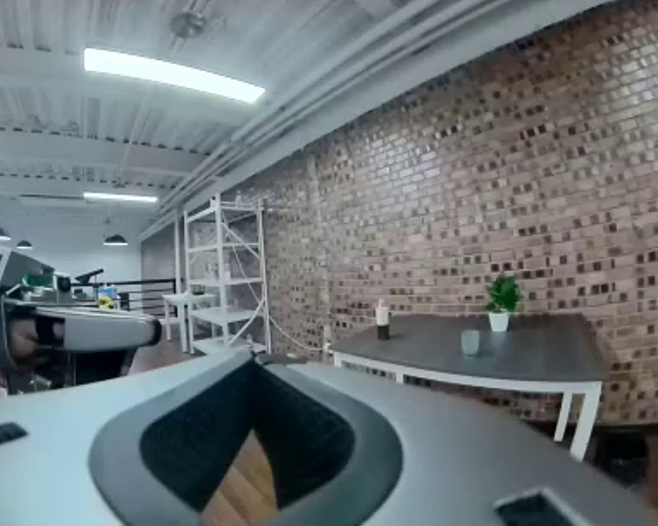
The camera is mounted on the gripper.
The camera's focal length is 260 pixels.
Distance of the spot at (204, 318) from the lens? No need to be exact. 279cm
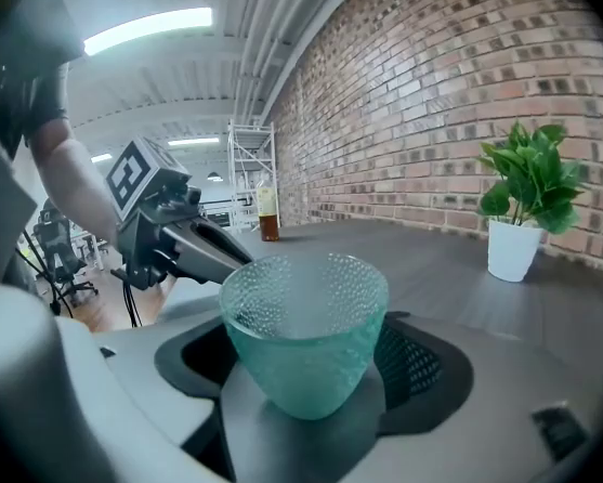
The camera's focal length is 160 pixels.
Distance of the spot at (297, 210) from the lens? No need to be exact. 174cm
